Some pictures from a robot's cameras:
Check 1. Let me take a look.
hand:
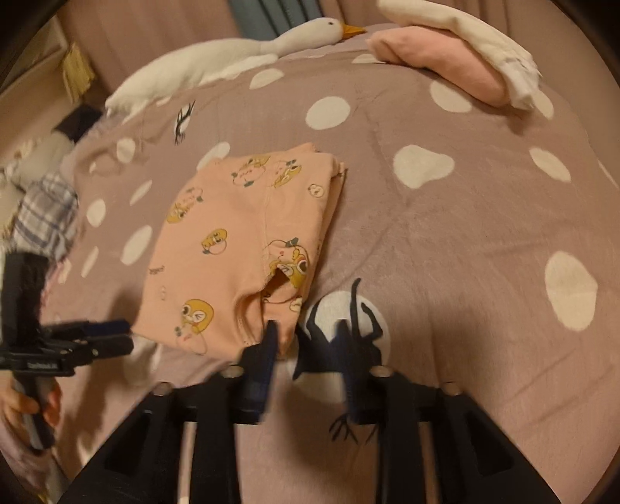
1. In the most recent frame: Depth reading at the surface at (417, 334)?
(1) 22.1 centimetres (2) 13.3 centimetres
2
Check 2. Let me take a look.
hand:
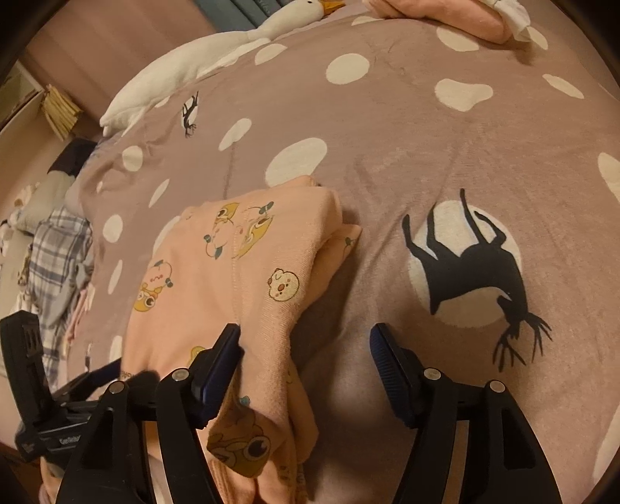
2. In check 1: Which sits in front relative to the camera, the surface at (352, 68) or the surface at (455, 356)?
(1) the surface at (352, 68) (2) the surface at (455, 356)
2
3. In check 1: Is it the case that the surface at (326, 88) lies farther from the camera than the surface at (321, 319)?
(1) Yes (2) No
1
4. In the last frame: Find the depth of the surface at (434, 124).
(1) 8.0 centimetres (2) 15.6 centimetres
2
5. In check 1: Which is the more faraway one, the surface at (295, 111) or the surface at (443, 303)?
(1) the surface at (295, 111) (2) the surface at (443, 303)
1
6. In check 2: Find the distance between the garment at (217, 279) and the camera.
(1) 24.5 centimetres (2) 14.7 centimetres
2
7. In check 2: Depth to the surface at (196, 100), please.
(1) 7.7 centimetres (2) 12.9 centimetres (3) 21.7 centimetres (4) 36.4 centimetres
4
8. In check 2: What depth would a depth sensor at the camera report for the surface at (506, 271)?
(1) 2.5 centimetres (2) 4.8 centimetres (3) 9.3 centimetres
3
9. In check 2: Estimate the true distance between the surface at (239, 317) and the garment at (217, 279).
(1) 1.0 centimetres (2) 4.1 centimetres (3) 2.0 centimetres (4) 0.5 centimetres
2
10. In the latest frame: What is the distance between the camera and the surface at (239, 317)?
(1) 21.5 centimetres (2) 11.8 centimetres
2
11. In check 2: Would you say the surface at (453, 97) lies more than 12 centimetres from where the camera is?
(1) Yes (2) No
1
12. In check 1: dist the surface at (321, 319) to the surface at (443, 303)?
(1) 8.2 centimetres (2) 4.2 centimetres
1
